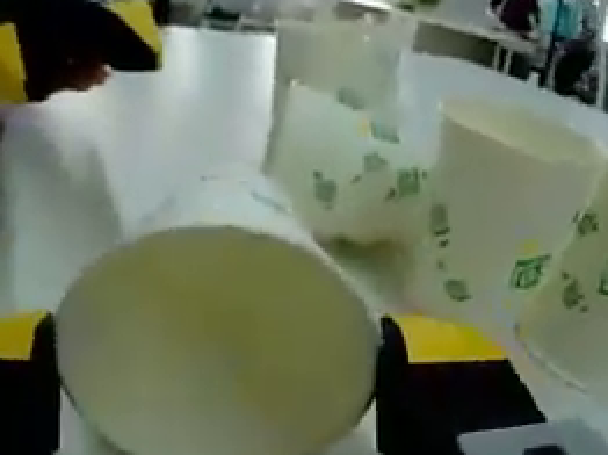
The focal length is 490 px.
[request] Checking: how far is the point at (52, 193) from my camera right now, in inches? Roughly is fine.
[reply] About 9 in.
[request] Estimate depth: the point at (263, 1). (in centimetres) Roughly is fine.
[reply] About 419 cm.
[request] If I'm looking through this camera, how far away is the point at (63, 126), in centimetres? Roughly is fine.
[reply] About 30 cm.
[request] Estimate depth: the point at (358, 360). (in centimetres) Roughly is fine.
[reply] About 10 cm.
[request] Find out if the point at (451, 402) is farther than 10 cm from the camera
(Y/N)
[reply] N.
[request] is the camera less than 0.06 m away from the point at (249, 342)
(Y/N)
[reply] N.
